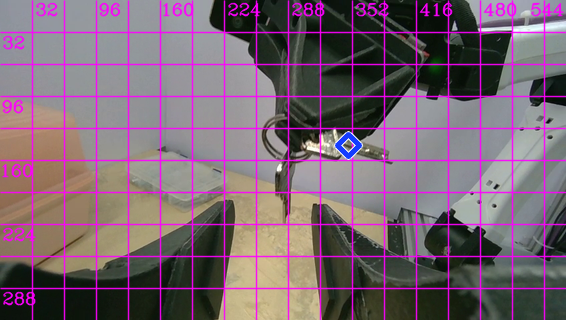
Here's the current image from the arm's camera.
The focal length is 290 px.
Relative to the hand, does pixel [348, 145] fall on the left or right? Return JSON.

{"value": "right"}

